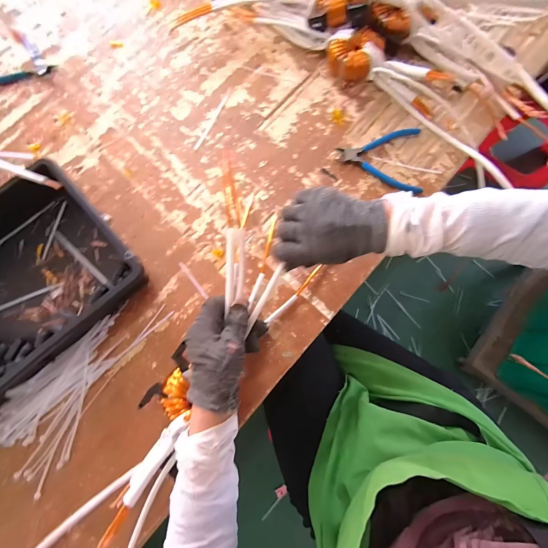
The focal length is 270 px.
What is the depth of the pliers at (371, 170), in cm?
45.3
